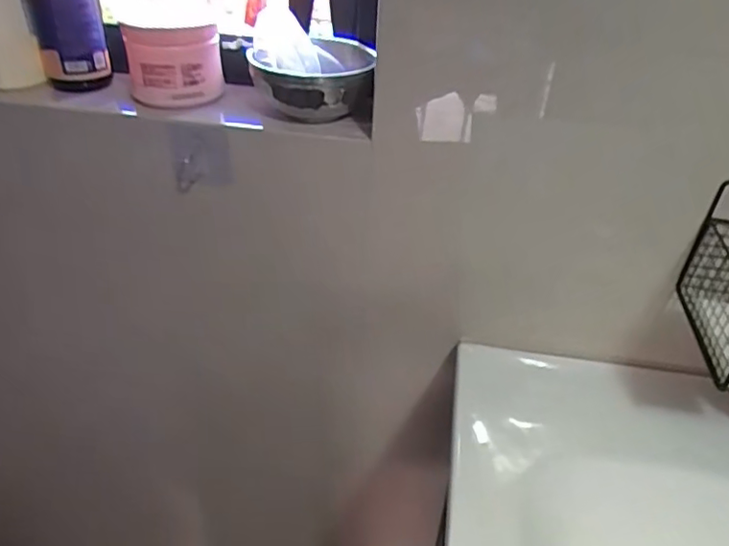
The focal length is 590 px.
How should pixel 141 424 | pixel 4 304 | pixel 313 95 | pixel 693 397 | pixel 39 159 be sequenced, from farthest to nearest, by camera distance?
pixel 141 424, pixel 4 304, pixel 39 159, pixel 693 397, pixel 313 95

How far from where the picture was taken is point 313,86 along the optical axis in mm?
570

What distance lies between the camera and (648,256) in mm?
628

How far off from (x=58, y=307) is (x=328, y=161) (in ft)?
1.795

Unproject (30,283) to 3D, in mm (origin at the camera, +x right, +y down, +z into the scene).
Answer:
(-501, 15, 883)

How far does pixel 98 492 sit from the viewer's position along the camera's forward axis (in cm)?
112.1

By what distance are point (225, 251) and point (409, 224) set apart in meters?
0.246

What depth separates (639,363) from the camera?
684 millimetres

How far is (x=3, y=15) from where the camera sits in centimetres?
64.8

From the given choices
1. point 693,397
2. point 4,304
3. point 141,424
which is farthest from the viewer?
point 141,424

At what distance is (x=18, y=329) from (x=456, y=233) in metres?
0.719

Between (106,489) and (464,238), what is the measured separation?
860mm

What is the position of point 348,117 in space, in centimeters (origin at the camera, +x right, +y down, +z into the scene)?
(-1.7, -16.6, 63.0)

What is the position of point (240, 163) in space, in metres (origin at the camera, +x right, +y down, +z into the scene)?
(-0.134, -0.119, 0.639)

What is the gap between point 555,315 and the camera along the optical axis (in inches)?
27.36

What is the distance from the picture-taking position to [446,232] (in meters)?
0.712

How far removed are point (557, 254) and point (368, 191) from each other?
0.224 m

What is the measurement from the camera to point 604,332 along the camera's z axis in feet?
2.233

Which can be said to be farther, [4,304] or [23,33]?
[4,304]

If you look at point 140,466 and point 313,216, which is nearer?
point 313,216

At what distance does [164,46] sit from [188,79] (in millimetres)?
39

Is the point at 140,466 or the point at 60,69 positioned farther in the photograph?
the point at 140,466

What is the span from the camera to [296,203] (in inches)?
26.67
